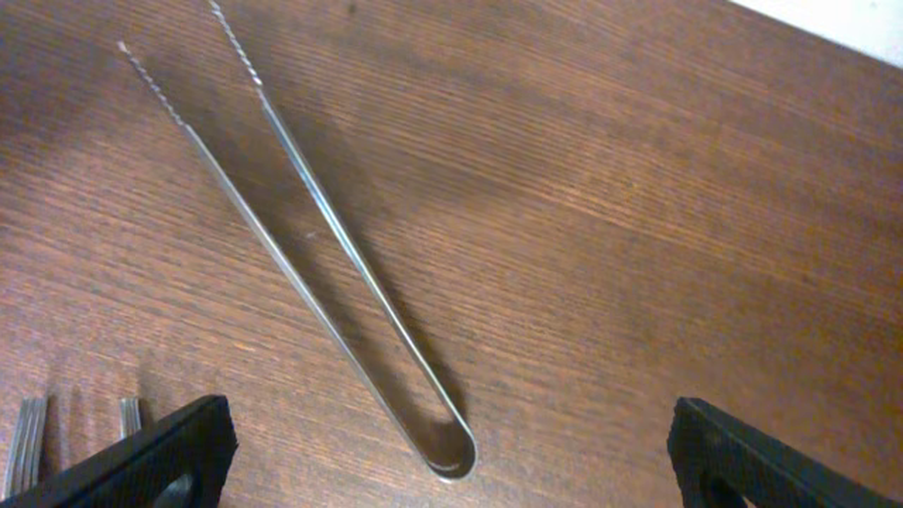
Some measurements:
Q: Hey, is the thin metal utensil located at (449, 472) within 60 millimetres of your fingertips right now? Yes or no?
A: No.
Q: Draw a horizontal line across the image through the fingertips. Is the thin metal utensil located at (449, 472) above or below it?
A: Below.
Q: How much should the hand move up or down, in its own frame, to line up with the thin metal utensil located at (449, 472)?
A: 94 millimetres down.
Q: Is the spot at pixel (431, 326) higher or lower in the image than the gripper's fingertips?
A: Higher.
